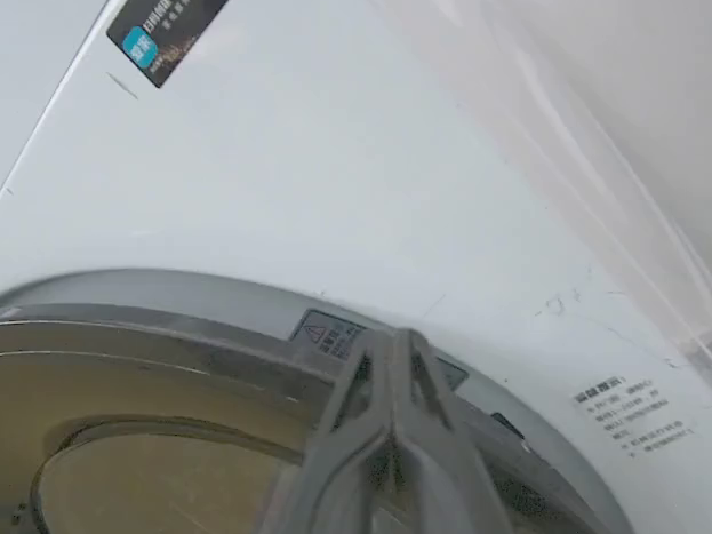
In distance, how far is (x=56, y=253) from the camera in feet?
0.86

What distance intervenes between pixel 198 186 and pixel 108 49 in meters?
0.06

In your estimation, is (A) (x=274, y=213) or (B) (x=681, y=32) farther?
(B) (x=681, y=32)

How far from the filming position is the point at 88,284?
0.852ft

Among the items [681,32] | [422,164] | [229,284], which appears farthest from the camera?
[681,32]

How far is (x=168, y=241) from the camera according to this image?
24.3 cm

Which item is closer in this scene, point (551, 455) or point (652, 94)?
point (551, 455)

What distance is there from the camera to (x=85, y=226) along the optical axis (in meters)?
0.25

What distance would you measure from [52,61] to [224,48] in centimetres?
7.2

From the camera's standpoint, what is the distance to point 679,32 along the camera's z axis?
58.4 centimetres

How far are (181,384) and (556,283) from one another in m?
0.15

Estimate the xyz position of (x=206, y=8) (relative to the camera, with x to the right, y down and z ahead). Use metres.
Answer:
(-0.049, -0.085, 0.194)

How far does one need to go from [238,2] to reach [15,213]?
0.15 metres

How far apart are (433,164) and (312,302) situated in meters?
0.08

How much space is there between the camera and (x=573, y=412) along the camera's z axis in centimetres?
23.3

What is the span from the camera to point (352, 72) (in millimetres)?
191

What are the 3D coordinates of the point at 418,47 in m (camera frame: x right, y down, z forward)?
(0.020, -0.070, 0.184)

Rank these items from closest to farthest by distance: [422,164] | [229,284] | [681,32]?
1. [422,164]
2. [229,284]
3. [681,32]

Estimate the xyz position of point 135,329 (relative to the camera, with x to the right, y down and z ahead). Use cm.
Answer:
(-8.1, 2.3, 20.9)

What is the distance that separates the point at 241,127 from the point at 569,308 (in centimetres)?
13.9

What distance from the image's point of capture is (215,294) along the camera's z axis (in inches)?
9.32

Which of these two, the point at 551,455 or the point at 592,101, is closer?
the point at 551,455

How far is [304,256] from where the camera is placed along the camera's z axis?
0.748ft
